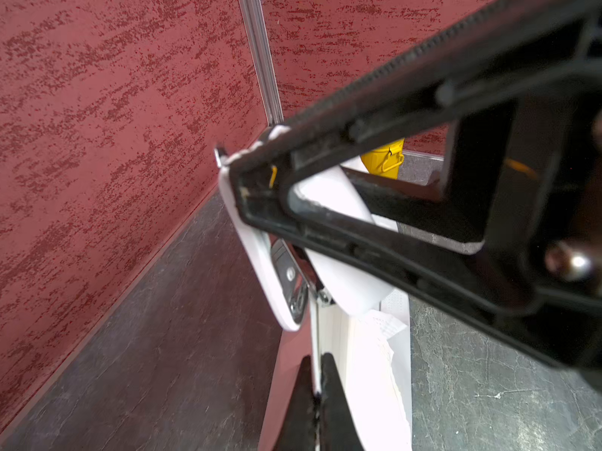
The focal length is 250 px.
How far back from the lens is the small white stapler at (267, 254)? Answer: Roughly 74 mm.
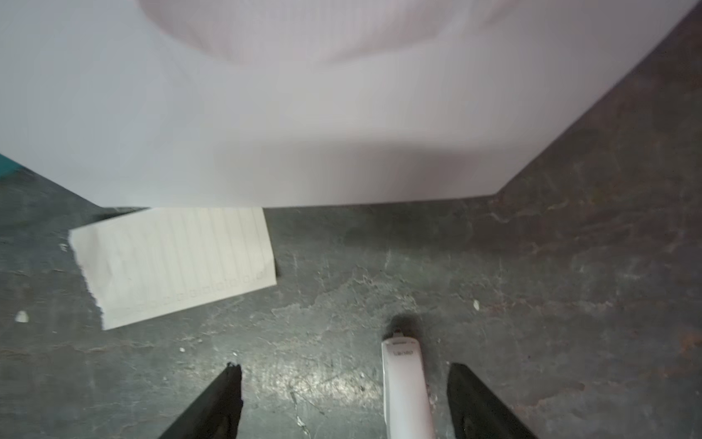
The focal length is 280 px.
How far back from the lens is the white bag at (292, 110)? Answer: Roughly 100 mm.
